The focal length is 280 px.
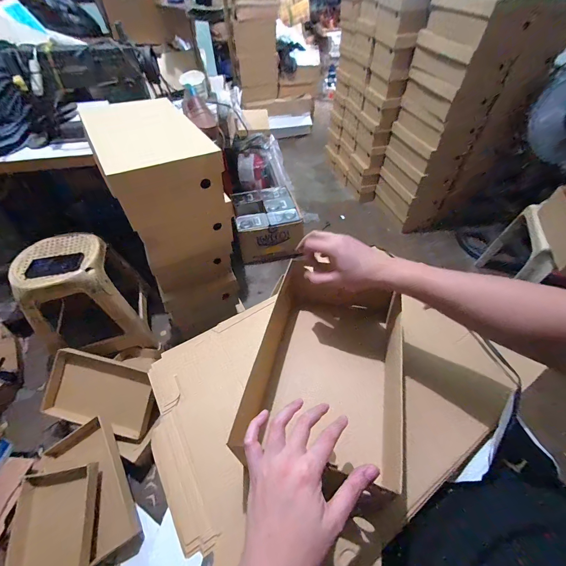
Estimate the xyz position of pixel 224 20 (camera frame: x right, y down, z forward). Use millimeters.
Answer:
(-392, -1775, 1920)

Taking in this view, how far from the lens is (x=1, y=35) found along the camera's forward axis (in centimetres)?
93.6

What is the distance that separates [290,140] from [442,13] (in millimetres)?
1456

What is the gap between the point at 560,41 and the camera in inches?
37.93

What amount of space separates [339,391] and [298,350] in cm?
10.6

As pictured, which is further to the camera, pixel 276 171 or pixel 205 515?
pixel 276 171

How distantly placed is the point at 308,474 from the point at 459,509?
0.234 meters

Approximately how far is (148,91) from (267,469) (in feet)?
3.525

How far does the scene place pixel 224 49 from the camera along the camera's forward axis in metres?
2.031

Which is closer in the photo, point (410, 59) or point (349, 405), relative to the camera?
point (349, 405)

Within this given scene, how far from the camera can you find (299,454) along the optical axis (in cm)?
30.7

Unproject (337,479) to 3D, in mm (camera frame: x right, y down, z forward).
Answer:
(59, 212, 306)

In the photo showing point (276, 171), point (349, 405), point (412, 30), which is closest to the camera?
point (349, 405)

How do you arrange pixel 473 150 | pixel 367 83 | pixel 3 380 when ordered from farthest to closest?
1. pixel 367 83
2. pixel 473 150
3. pixel 3 380

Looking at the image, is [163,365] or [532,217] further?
[532,217]

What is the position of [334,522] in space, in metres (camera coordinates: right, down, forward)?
(0.049, 0.228, 0.270)

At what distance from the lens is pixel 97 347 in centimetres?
102.9

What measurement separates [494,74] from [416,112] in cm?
29.9

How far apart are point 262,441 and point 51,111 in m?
1.161

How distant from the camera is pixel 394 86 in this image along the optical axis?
1.310 meters

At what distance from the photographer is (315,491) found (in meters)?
0.285

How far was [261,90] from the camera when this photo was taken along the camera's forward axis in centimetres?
219.2

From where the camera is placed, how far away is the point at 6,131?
33.64 inches
